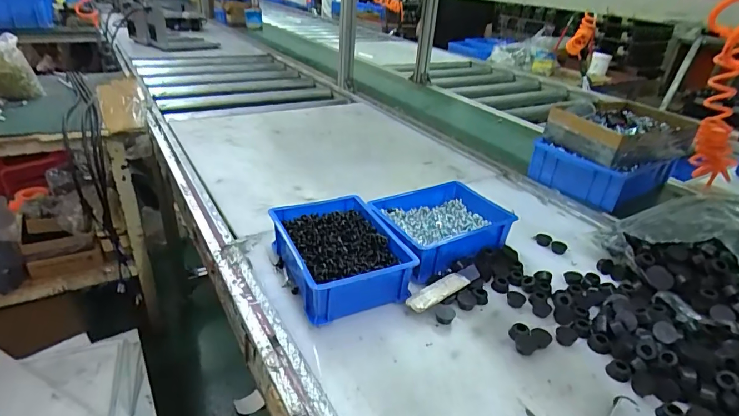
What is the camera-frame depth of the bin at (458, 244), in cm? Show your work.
Opposite edges: (414, 269), (517, 219)
True size across the view ≈ 18.2 cm
Apparent size = √((517 - 414)² + (269 - 219)²) = 114 px
Focal length ≈ 420 px
Distance = focal length · true size / apparent size = 420 · 18.2 / 114 = 67.1 cm
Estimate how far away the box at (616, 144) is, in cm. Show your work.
Opposite edges: (545, 125), (692, 144)
True size across the view ≈ 30.2 cm
Apparent size = √((692 - 545)² + (144 - 125)²) = 148 px
Distance = focal length · true size / apparent size = 420 · 30.2 / 148 = 85.7 cm
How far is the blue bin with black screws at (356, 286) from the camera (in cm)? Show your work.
Opposite edges: (285, 273), (401, 240)
True size across the view ≈ 16.7 cm
Apparent size = √((401 - 285)² + (273 - 240)²) = 121 px
Distance = focal length · true size / apparent size = 420 · 16.7 / 121 = 58.0 cm
